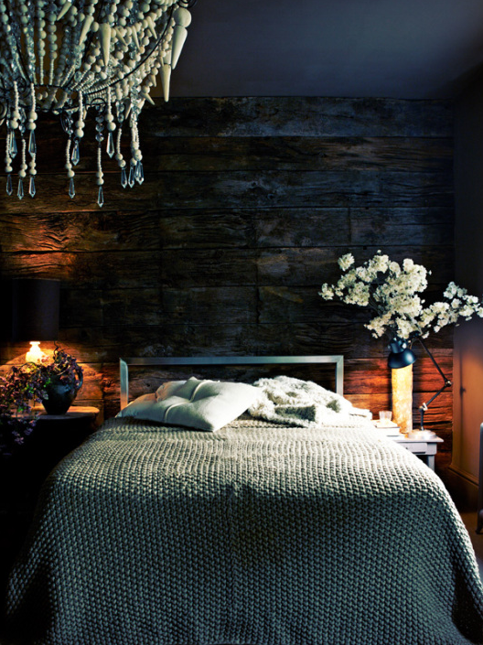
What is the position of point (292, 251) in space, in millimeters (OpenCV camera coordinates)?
(334, -472, 3611)

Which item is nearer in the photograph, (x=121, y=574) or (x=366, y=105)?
(x=121, y=574)

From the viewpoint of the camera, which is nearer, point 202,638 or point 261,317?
point 202,638

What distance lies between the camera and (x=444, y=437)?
3670mm

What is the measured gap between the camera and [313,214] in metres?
3.62

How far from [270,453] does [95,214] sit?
7.23ft

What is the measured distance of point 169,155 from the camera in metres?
3.56

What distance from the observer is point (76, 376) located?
3.36 m

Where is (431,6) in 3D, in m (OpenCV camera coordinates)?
(0.88, -1.46, 2.56)

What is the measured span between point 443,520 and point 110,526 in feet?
3.58

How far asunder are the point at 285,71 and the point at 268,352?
1718 millimetres

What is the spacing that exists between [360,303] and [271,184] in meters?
0.99

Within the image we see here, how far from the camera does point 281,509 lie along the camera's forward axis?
1.79 metres

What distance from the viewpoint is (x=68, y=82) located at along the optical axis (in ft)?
6.26

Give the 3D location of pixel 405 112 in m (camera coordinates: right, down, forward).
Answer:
(1.08, -1.39, 3.64)

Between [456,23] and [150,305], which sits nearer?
[456,23]

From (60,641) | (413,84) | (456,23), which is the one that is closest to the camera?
(60,641)

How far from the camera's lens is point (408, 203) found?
3648 mm

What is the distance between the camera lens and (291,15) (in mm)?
2579

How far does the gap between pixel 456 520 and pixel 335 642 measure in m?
0.56

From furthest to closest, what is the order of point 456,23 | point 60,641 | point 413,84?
point 413,84 > point 456,23 > point 60,641

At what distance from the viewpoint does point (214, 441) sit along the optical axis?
227cm

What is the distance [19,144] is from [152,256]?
106 cm
